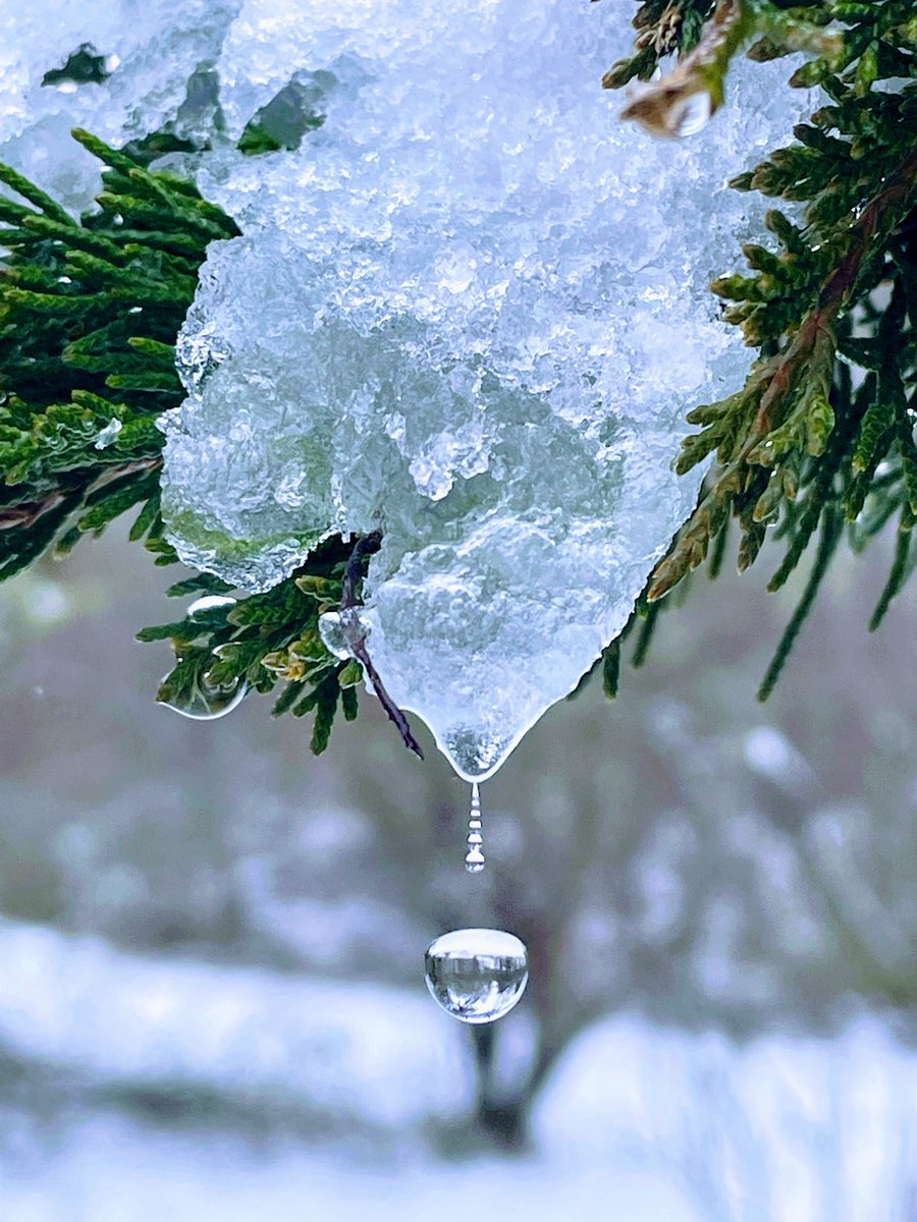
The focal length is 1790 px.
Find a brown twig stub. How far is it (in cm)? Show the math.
Pixel: (361, 635)
Endpoints: (356, 543), (420, 758)
Size in pixels = √((420 - 356)² + (758 - 543)²) = 224 px
Actual size ≈ 1.0 cm
Depth = focal length · actual size / size in pixels = 1790 · 1.0 / 224 = 8.0 cm
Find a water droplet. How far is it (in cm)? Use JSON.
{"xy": [203, 689], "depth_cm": 8.6}
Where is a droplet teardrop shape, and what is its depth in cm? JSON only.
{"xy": [477, 973], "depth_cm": 9.2}
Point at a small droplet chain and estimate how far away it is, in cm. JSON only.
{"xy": [475, 835], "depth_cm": 8.9}
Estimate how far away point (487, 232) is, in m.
0.086
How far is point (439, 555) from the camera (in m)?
0.082
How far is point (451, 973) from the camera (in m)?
0.092
